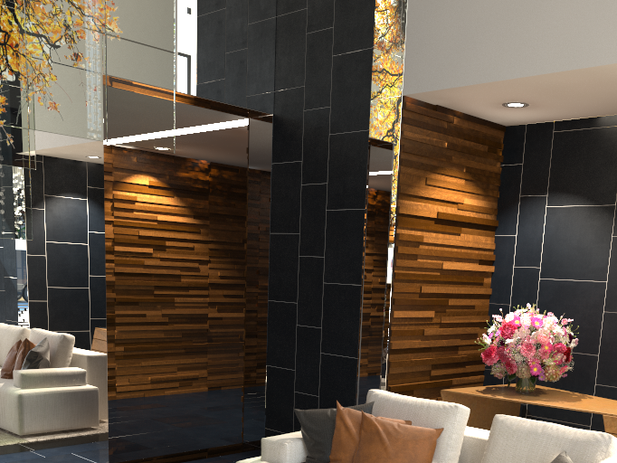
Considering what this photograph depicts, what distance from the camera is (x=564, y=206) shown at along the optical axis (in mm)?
6266

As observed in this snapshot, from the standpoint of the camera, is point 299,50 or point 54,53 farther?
point 299,50

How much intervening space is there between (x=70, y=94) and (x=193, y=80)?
1786 millimetres

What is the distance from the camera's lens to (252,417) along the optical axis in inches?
270

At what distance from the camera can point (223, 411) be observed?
335 inches

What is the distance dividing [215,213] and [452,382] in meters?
4.63

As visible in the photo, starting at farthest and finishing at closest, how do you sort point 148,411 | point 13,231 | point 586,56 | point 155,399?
1. point 155,399
2. point 148,411
3. point 586,56
4. point 13,231

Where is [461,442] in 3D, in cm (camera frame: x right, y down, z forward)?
(87, 117, 427)

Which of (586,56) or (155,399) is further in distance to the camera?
(155,399)

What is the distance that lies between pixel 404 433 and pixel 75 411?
256 centimetres

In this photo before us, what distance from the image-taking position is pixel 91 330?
18.5ft

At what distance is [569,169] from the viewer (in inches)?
247

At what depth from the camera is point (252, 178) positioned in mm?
7003

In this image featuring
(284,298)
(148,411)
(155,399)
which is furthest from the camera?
(155,399)

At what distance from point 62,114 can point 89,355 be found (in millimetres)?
1808

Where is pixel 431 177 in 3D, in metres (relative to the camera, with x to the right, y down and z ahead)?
(0.93, -0.39, 6.09)

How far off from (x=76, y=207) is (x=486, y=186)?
3.19m

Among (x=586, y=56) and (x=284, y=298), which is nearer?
(x=586, y=56)

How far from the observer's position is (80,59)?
467 cm

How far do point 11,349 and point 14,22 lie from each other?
6.60ft

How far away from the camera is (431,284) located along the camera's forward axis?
241 inches

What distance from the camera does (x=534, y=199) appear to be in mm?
6472

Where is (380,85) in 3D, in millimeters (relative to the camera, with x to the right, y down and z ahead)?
(523, -1005, 6023)
